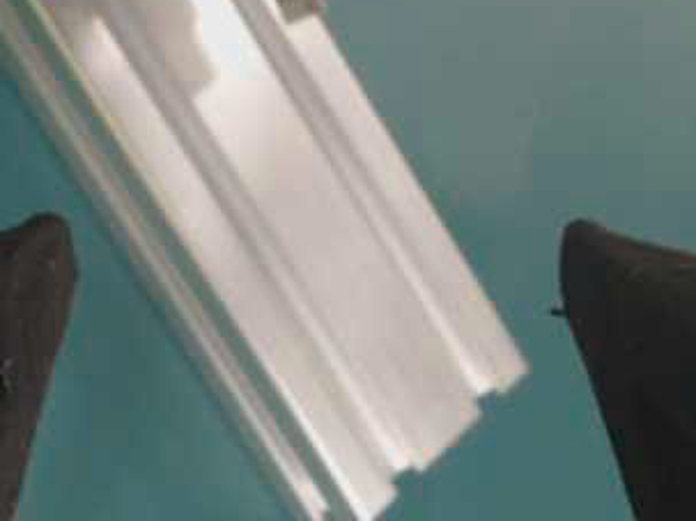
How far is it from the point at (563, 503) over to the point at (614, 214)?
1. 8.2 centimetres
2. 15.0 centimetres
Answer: 1.
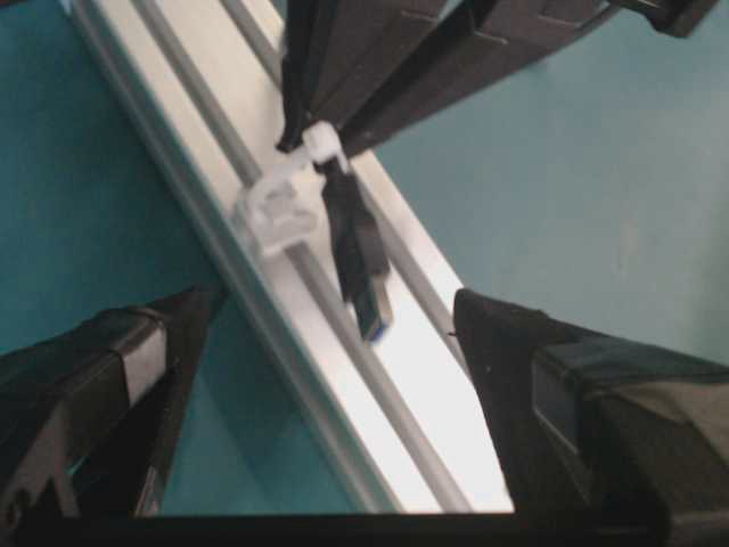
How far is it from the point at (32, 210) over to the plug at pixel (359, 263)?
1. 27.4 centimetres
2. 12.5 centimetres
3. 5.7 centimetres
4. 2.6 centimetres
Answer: 2.
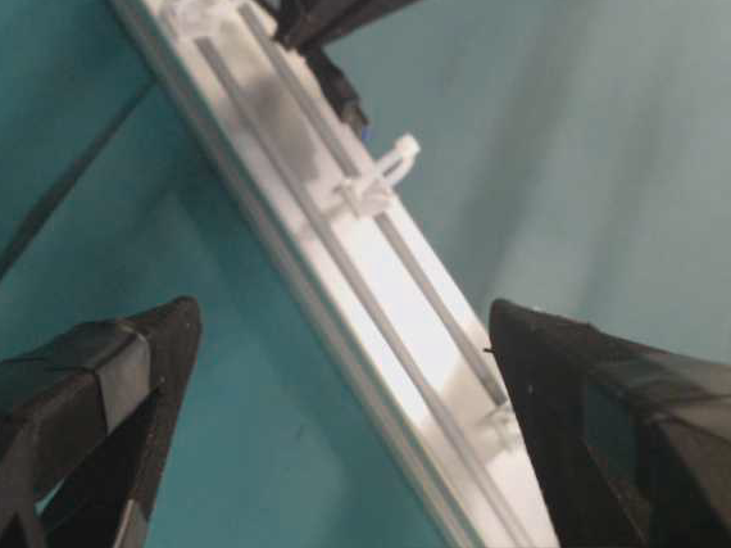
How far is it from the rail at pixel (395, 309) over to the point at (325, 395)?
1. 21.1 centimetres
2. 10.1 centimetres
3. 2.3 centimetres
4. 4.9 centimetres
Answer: 4.
